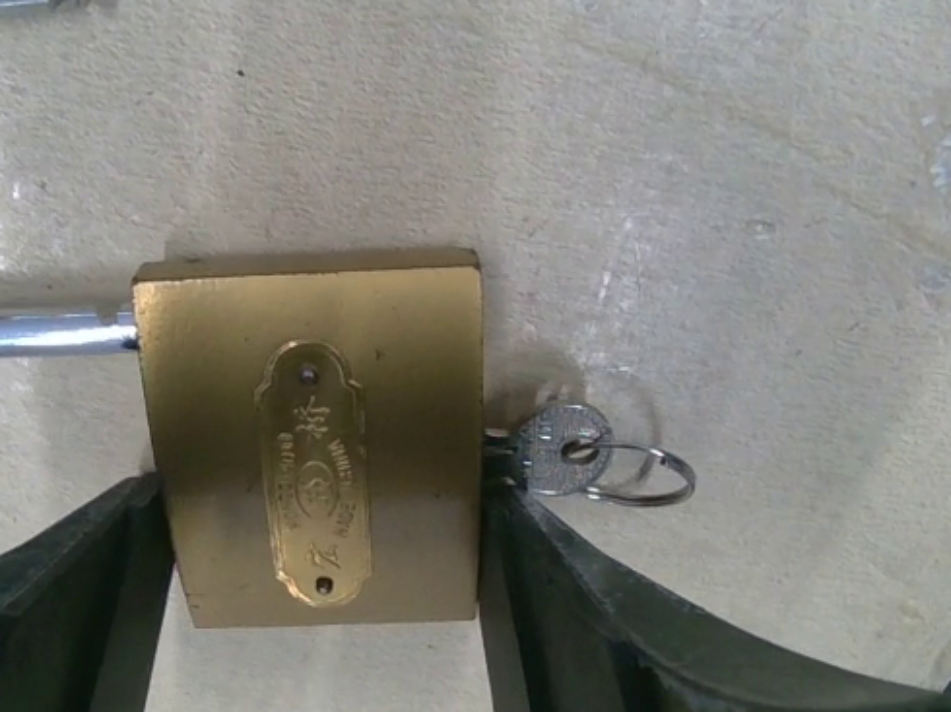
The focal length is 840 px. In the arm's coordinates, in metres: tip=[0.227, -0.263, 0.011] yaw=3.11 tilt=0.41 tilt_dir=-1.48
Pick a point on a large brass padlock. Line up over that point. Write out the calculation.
Large brass padlock: at (305, 433)
Going straight down, the gripper lands at: (322, 495)
Gap right in the picture ≈ -0.002 m
Gap up in the picture ≈ 0.020 m
Picture right, in the arm's axes = (cos(yaw), sin(yaw)) = (cos(3.11), sin(3.11)) = (-1.000, 0.032)
Picture up, in the arm's axes = (-sin(yaw), cos(yaw)) = (-0.032, -1.000)
Move = gap right * picture right + gap up * picture up = -0.002 * (-1.000, 0.032) + 0.020 * (-0.032, -1.000) = (0.001, -0.020) m
Goal = tip + move = (0.227, -0.263) + (0.001, -0.020) = (0.228, -0.283) m
Distance to move = sqrt(0.001^2 + (-0.020)^2) = 0.02002 m
Lined up to begin with (within 0.02 m)? 0.02002 >= 0.02, so no
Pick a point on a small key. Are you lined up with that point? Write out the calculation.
Small key: at (556, 441)
Going straight down, the gripper lands at: (322, 495)
Gap right in the picture ≈ 0.041 m
Gap up in the picture ≈ 0.009 m
Picture right, in the arm's axes = (cos(yaw), sin(yaw)) = (cos(3.11), sin(3.11)) = (-1.000, 0.032)
Picture up, in the arm's axes = (-sin(yaw), cos(yaw)) = (-0.032, -1.000)
Move = gap right * picture right + gap up * picture up = 0.041 * (-1.000, 0.032) + 0.009 * (-0.032, -1.000) = (-0.041, -0.008) m
Goal = tip + move = (0.227, -0.263) + (-0.041, -0.008) = (0.186, -0.271) m
Distance to move = sqrt((-0.041)^2 + (-0.008)^2) = 0.042 m
Lined up (within 0.02 m)? 0.042 >= 0.02, so no
